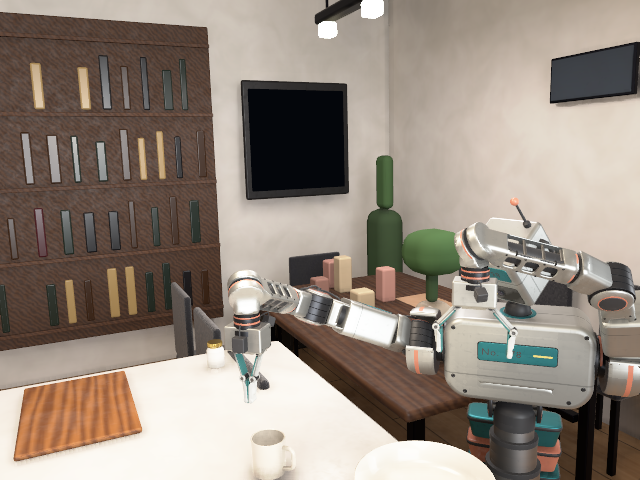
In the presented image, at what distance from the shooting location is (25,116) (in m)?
3.863

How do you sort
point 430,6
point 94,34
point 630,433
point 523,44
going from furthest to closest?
point 430,6 > point 94,34 > point 523,44 > point 630,433

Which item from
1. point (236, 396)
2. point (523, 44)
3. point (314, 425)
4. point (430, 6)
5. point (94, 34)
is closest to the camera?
point (314, 425)

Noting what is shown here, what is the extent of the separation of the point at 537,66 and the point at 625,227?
123.5 centimetres

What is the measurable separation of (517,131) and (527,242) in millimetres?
2895

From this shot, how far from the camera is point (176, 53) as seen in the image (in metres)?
4.245

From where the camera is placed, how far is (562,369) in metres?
1.488

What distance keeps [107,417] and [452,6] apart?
3997mm

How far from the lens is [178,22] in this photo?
4372 millimetres

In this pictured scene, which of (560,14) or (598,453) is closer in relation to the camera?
(598,453)

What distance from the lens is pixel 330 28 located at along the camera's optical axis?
3.393m

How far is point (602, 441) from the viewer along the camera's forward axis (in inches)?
126.53

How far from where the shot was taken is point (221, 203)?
15.490 feet

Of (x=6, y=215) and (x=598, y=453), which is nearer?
(x=598, y=453)

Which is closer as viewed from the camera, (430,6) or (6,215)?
(6,215)

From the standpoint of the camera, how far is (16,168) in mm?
3882

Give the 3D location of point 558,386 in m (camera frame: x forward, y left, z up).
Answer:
(1.503, -0.662, -0.407)

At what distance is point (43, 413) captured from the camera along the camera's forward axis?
1.727 meters

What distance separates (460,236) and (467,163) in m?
3.321

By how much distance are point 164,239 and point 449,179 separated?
2420 millimetres

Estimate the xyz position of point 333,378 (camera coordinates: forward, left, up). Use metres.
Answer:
(4.211, -0.105, -1.077)

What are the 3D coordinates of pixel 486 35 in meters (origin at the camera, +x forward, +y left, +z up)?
(4.042, -1.243, 1.527)

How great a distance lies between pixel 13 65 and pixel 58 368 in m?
2.314
